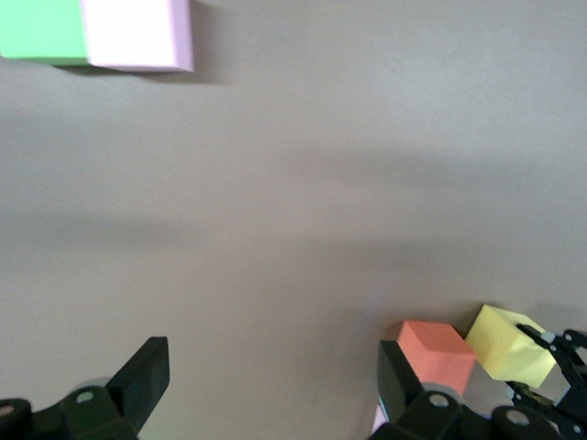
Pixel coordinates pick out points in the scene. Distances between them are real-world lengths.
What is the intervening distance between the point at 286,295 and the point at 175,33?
271 mm

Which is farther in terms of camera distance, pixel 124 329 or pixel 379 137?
pixel 124 329

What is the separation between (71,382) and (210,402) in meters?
0.161

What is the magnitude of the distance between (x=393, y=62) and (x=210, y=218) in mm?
231

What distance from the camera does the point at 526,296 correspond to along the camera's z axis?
0.429 metres

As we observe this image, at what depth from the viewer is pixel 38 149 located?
325mm

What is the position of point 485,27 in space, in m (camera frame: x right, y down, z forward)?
(0.176, -0.183, 0.328)

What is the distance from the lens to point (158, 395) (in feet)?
0.460

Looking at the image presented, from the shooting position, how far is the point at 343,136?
347 mm

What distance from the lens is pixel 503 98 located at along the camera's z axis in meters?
0.350

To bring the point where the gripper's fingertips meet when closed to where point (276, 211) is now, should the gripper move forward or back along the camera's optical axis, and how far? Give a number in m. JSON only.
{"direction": "forward", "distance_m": 0.201}

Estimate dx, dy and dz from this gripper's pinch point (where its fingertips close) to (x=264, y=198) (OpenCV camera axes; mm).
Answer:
(-22, -88, 195)

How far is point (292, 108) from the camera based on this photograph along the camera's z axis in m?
0.335

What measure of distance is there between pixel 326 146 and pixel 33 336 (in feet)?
1.232

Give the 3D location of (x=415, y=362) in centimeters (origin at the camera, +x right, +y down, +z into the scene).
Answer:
(12.6, 14.7, 37.5)

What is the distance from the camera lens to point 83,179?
1.106ft

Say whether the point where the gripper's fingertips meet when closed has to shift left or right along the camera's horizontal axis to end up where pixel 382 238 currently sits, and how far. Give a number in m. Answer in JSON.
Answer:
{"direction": "right", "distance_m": 0.104}

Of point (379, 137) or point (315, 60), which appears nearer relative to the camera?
point (315, 60)

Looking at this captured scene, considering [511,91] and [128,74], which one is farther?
[511,91]

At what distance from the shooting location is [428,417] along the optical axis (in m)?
0.097

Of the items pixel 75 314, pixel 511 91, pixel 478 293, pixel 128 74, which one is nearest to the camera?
pixel 128 74

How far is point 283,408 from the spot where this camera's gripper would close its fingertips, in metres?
0.332

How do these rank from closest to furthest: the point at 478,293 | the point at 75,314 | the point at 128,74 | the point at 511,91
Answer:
the point at 128,74 < the point at 511,91 < the point at 75,314 < the point at 478,293

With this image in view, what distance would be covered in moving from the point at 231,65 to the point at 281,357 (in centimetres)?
32.3

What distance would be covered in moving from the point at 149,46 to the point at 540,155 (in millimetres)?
387

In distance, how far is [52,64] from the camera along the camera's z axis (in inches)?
12.00

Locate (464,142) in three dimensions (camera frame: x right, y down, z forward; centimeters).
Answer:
(17.2, -8.3, 36.1)
